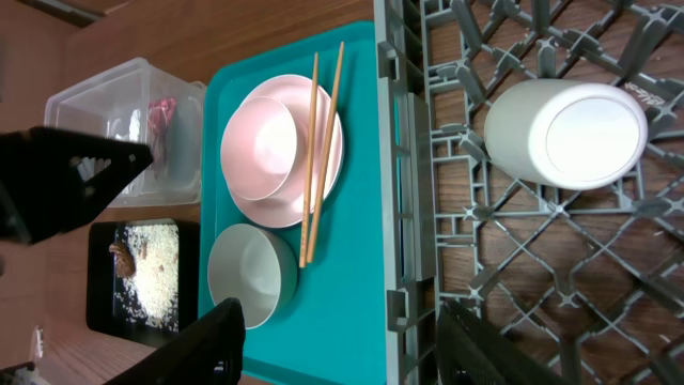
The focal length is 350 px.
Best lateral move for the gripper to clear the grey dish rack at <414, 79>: left.
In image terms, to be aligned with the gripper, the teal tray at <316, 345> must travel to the right.
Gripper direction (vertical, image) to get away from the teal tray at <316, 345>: up.
